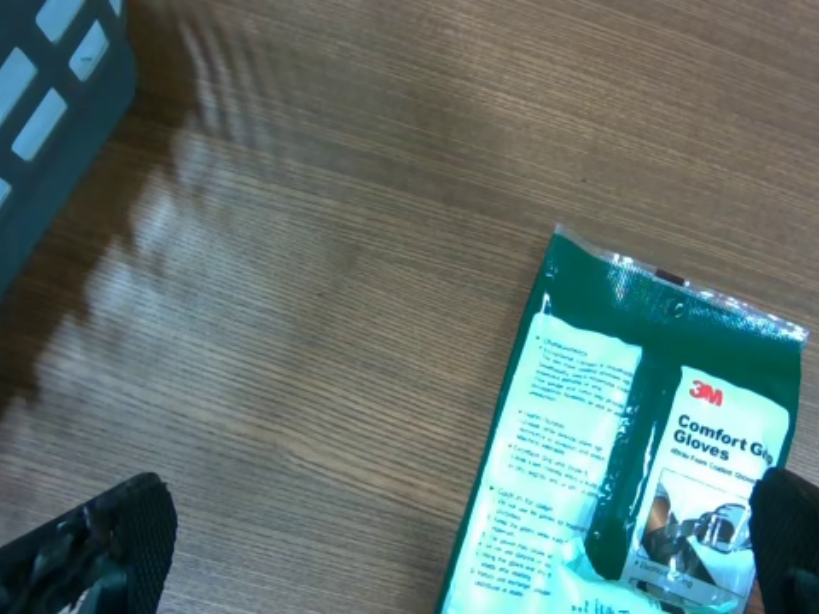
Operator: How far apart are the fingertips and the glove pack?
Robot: About 166 millimeters
